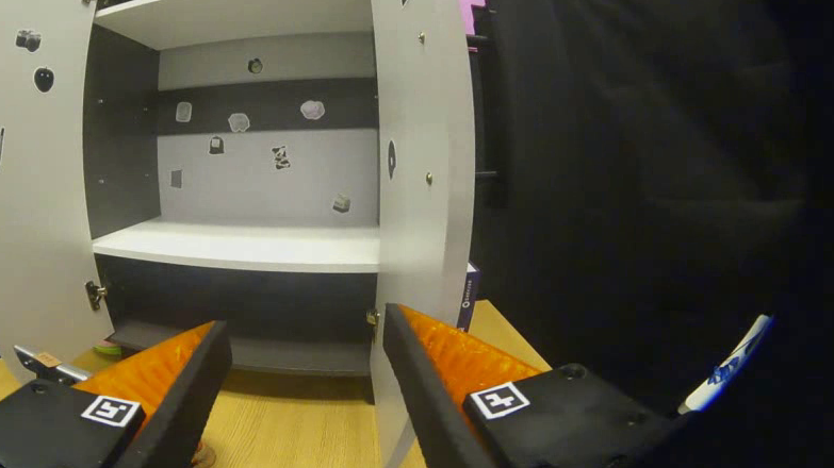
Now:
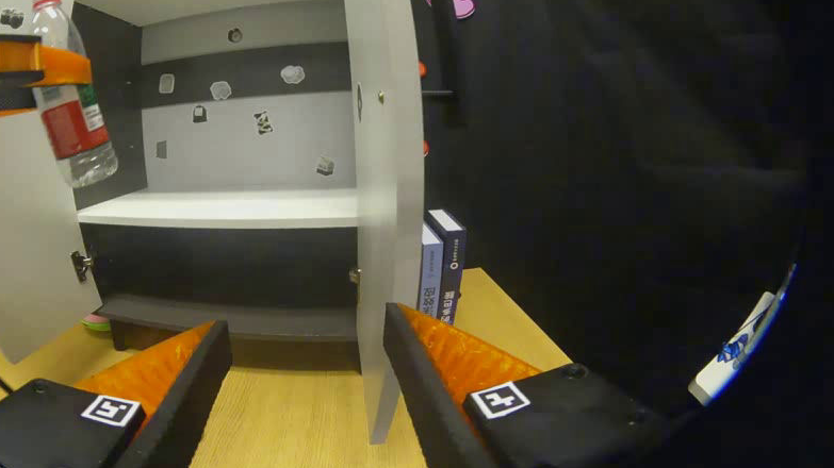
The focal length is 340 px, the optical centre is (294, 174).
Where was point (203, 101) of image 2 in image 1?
[221, 132]
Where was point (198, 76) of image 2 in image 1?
[216, 106]
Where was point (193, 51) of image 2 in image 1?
[211, 80]
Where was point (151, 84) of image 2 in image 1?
[168, 112]
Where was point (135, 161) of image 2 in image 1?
[150, 189]
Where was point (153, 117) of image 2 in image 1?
[169, 145]
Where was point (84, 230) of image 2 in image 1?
[99, 260]
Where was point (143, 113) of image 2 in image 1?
[158, 140]
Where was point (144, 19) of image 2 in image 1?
[162, 43]
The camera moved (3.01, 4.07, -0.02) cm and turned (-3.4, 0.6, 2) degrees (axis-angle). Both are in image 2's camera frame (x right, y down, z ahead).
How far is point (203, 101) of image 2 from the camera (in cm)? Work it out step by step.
In image 1: (221, 132)
Lens distortion: too large to triangulate
Estimated depth ≈ 71.0 cm
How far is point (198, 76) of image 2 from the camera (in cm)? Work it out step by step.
In image 1: (216, 106)
Lens distortion: too large to triangulate
Estimated depth ≈ 70.2 cm
